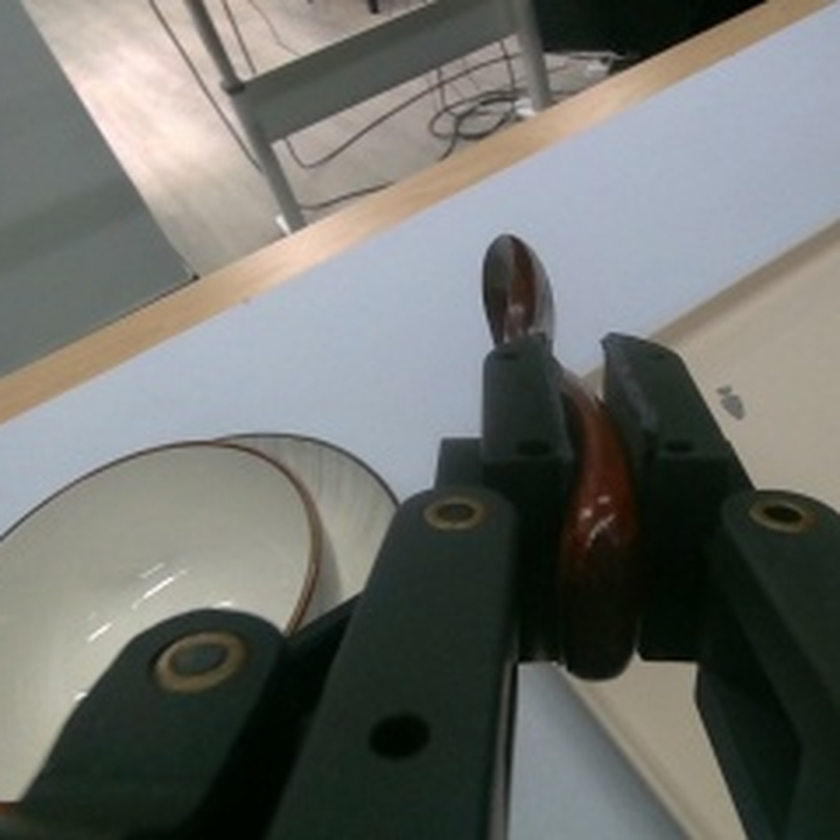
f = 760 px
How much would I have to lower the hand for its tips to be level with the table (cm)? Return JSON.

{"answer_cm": 15.6}

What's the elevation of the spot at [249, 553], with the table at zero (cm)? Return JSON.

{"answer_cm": 4.3}

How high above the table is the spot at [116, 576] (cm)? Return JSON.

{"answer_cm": 4.5}

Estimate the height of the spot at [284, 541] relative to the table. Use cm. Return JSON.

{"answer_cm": 5.0}

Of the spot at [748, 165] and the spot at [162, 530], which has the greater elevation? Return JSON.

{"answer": "spot at [162, 530]"}

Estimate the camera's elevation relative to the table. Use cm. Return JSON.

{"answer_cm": 22.7}

